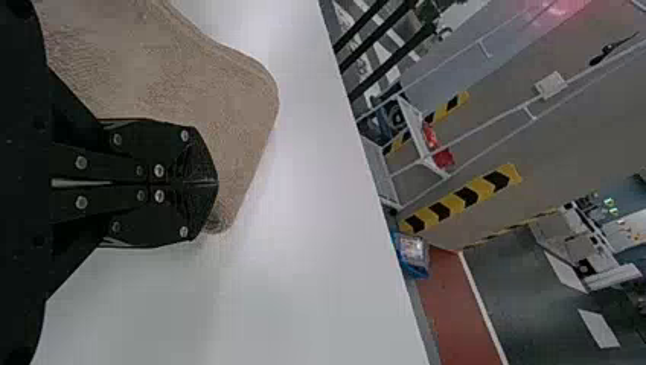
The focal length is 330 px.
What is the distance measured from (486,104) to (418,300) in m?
1.280

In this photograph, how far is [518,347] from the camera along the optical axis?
2690mm

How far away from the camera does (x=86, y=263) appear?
0.178m

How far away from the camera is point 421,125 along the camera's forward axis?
2075 mm

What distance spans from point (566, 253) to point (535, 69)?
250.59 inches

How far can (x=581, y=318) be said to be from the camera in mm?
4876

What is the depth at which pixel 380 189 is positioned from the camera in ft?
7.122

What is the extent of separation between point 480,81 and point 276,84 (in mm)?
2067

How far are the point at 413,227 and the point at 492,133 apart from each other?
76.1 centimetres

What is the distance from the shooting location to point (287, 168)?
13.84 inches

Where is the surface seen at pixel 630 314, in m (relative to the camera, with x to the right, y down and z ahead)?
(8.028, 3.544, 8.748)

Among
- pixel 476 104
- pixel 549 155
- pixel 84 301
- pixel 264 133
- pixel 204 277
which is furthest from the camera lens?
pixel 476 104

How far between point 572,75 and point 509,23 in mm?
532

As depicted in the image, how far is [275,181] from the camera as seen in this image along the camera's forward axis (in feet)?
1.073

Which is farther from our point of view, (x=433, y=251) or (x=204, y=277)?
(x=433, y=251)

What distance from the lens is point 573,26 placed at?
1.810m

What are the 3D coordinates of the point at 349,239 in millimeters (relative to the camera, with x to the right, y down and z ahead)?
(23, 63, 359)

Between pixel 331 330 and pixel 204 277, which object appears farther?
pixel 331 330

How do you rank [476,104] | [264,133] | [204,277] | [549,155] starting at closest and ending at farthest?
[204,277] < [264,133] < [549,155] < [476,104]

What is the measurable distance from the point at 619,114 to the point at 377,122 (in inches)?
61.38

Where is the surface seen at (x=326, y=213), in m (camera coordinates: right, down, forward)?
(-0.001, 0.035, 0.356)

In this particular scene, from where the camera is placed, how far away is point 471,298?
253.7cm

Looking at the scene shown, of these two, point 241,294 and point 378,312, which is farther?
point 378,312
